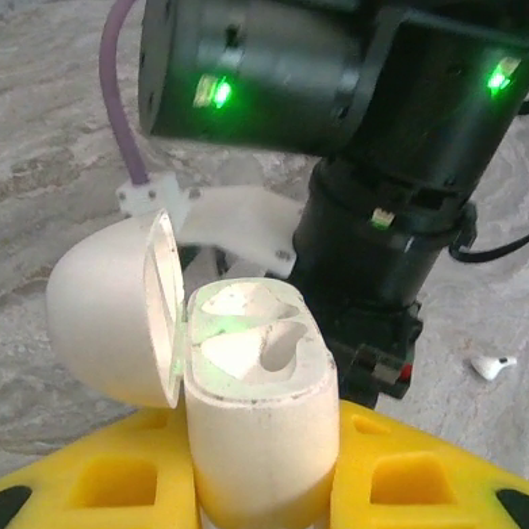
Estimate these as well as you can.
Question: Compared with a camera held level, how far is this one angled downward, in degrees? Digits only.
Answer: 45

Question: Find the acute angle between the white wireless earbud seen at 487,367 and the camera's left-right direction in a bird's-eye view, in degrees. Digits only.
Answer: 7

